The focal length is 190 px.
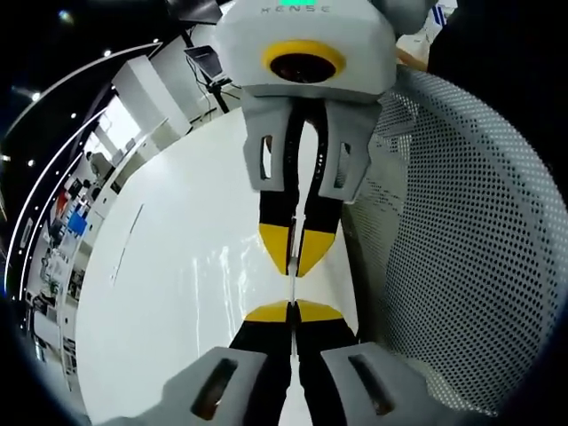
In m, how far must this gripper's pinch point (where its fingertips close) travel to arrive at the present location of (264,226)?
0.04

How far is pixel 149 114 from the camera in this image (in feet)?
8.60

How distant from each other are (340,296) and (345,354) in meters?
0.13

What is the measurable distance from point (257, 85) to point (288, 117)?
0.094 ft

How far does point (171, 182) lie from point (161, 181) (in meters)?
0.10

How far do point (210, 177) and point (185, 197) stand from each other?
78 mm

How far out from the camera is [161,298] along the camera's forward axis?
24.4cm

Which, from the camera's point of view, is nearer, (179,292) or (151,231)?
(179,292)

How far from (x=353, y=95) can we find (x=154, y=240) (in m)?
0.45

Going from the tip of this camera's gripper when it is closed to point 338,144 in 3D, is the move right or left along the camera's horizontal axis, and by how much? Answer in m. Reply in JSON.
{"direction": "right", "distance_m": 0.031}

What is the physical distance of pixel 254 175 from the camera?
0.392 feet

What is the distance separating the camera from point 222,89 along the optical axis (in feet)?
2.40

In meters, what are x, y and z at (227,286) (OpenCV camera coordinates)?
(-0.080, 0.094, 0.223)

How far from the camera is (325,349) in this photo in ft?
0.20

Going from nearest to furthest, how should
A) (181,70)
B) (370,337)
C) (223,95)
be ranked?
(370,337) < (223,95) < (181,70)

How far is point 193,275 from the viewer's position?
0.25 metres

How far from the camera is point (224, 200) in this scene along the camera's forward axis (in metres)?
0.33

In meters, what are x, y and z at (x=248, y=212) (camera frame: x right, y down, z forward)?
(-0.063, -0.002, 0.288)

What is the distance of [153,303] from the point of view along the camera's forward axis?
0.24m

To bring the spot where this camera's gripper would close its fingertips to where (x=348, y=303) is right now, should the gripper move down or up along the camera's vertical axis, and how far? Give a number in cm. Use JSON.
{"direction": "down", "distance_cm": 3.9}

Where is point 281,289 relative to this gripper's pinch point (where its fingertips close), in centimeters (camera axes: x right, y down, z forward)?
(-0.6, 3.4, 7.5)

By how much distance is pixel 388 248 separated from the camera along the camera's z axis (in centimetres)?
17.0

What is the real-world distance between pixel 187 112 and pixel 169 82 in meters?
1.00

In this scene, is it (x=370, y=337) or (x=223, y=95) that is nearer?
(x=370, y=337)

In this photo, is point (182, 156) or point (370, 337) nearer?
point (370, 337)

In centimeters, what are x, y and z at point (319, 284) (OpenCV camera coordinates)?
(3.2, 7.5, 18.9)

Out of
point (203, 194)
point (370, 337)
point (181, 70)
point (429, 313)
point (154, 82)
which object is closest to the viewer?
point (429, 313)
